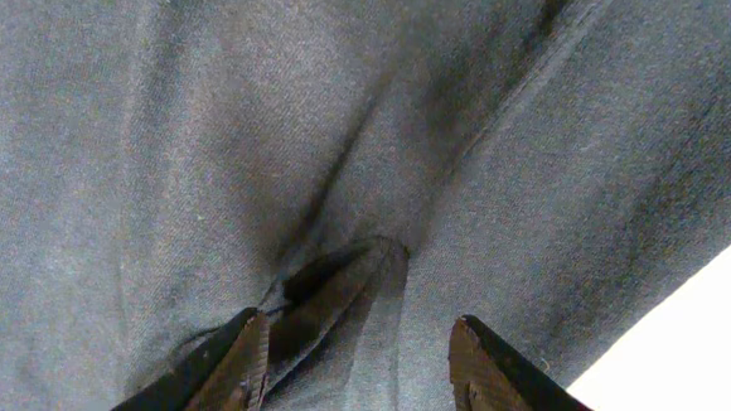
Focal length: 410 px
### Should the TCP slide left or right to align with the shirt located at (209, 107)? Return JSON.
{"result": "left"}

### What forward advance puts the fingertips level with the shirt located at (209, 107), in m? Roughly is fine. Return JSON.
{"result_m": 0.03}

